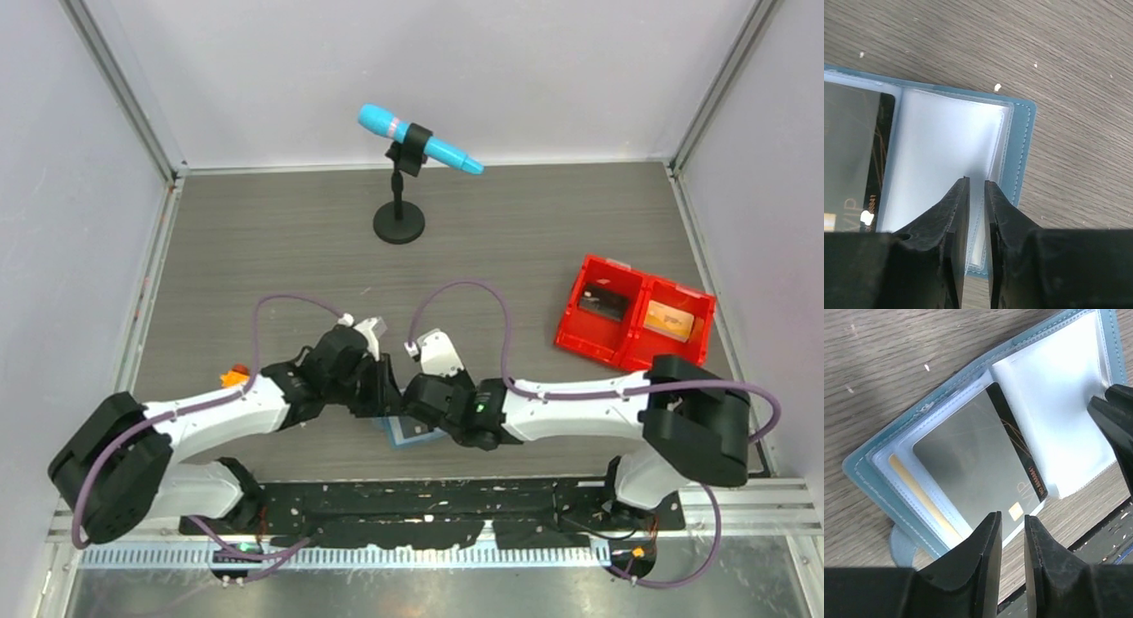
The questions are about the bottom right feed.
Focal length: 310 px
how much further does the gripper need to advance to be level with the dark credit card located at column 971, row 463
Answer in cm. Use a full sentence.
Counting only the direction the gripper points, the dark credit card located at column 971, row 463 is ahead of the jaw tips by 2.7 cm.
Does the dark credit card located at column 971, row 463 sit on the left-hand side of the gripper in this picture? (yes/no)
Yes
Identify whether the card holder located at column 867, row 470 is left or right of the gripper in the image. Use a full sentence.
In this image, the card holder located at column 867, row 470 sits on the gripper's left.
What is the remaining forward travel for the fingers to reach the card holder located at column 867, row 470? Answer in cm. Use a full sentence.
The gripper's remaining advance to be level with the card holder located at column 867, row 470 is 0.9 cm.
